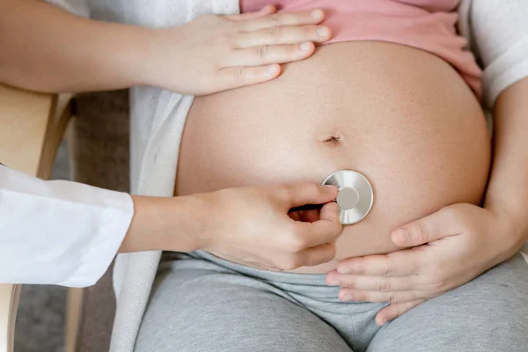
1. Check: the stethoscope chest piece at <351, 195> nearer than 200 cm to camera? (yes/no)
yes
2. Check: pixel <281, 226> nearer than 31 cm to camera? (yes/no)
no
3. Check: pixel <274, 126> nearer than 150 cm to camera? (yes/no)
yes
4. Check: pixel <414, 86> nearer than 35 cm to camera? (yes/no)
no
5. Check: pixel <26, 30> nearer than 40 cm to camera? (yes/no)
no
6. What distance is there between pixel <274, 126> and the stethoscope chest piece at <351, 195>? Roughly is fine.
about 9 cm
